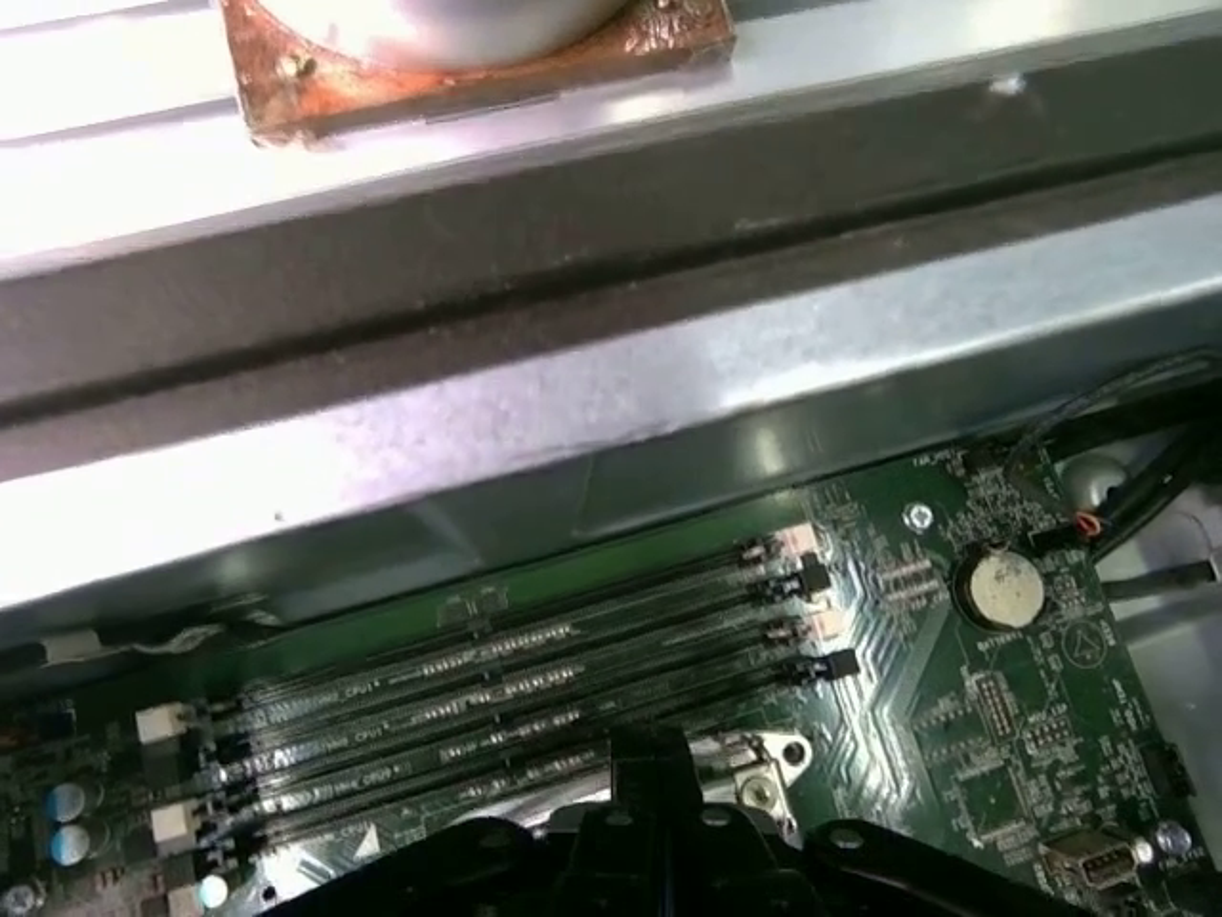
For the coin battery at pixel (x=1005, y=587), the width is 2.3 centimetres.
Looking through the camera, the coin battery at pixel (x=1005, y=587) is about 19.4 centimetres away.
